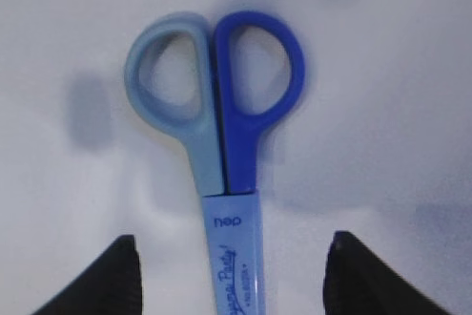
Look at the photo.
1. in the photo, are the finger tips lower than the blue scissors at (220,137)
yep
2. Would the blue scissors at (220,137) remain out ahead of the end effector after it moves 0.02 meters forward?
yep
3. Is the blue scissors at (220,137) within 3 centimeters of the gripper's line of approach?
yep
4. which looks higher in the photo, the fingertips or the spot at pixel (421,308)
the fingertips
